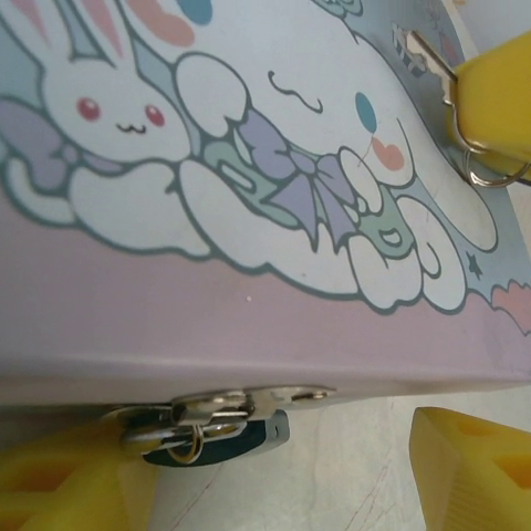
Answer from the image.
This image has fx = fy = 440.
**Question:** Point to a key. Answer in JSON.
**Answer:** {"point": [427, 61]}

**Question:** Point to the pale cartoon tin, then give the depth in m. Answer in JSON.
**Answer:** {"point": [268, 277], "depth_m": 0.047}

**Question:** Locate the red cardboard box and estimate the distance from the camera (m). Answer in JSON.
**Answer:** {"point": null, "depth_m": null}

